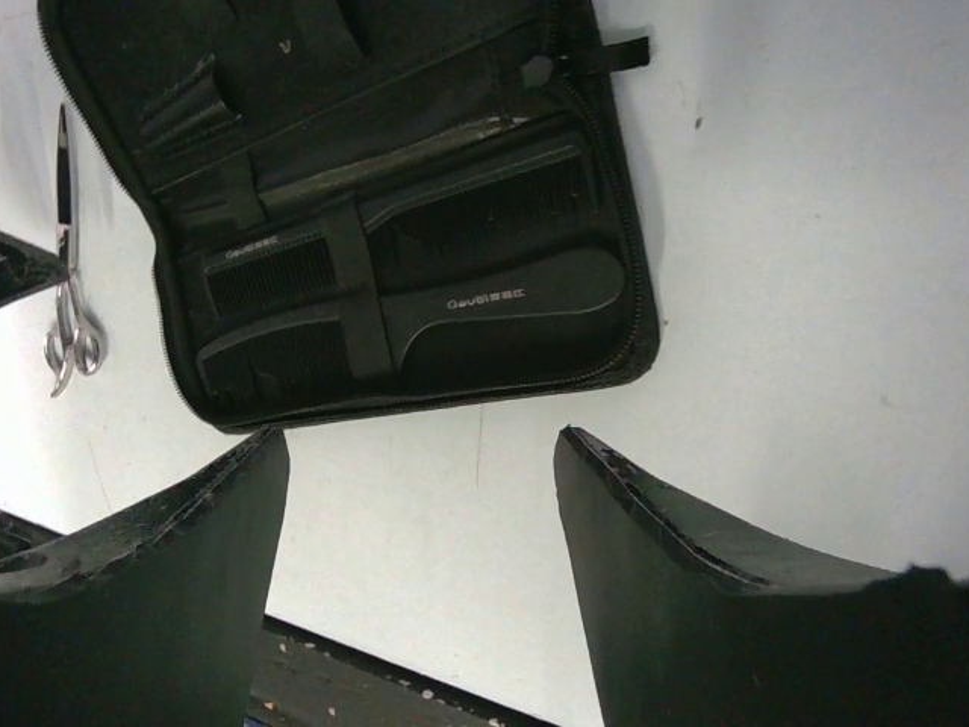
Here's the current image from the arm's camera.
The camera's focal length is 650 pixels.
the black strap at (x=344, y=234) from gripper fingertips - 5.1 inches.
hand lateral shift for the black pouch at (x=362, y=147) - Left: 0.9 inches.
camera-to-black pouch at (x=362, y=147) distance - 9.6 inches.
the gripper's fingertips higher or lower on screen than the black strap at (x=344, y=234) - Lower.
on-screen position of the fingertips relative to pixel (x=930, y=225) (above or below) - Below.
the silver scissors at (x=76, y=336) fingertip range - 12.0 inches.
